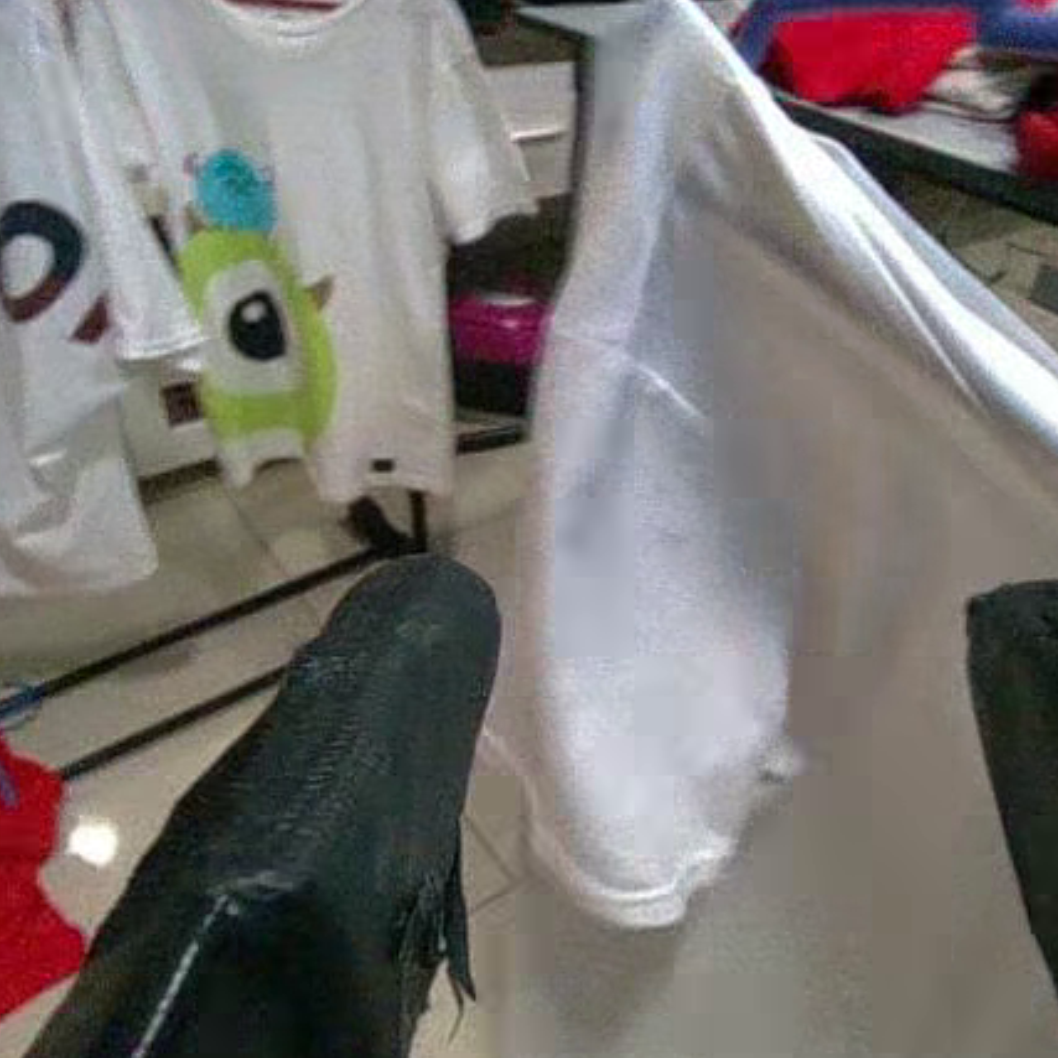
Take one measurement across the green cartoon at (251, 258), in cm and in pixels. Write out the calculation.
Physical size ≈ 27.8 cm
Edge pixels: (235, 152), (279, 429)
Size in pixels = √((279 − 235)² + (429 − 152)²) = 280 px
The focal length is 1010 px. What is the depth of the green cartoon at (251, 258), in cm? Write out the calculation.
Depth = focal length × physical size ÷ size in pixels = 1010 × 27.8 ÷ 280 = 100.3 cm
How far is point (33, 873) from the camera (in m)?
0.923
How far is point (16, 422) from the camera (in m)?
0.801
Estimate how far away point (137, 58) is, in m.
0.866
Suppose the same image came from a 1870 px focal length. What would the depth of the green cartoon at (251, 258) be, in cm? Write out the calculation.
Depth = focal length × physical size ÷ size in pixels = 1870 × 27.8 ÷ 280 = 185.7 cm
